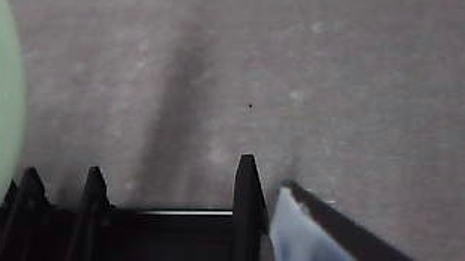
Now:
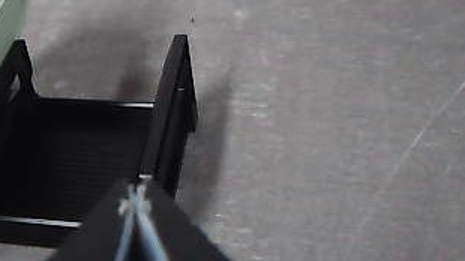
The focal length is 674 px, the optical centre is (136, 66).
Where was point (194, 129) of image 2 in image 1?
[267, 232]
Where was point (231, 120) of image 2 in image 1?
hidden
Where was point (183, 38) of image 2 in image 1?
[251, 158]
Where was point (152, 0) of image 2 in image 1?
[208, 84]
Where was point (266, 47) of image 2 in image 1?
[326, 133]
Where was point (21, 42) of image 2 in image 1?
[96, 169]
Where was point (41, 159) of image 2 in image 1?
out of view
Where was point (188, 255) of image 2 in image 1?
on the gripper
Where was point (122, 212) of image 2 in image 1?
on the gripper
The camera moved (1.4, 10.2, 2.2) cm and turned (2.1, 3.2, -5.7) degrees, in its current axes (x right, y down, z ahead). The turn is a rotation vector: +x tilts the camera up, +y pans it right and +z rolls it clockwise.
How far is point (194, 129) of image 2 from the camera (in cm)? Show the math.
In image 1: (267, 232)
Lens distortion: small
With the camera's turn undone = (267, 232) rotated by (-2.1, -3.2, 5.7) degrees = (211, 267)
Shift in y = 267 - 129 = 138 px
Pixels from centre = 267 - 66 = 201 px
Depth = (focal length * move down - pixels from centre * move ahead) / shift = (674 * 10.2 - 201 * 2.2) / 138 = (6874.8 - 442.2) / 138 = 6432.6 / 138 = 46.6 cm
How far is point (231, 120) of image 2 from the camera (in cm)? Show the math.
In image 1: hidden, so can't triangulate
Estimated depth: about 47.5 cm
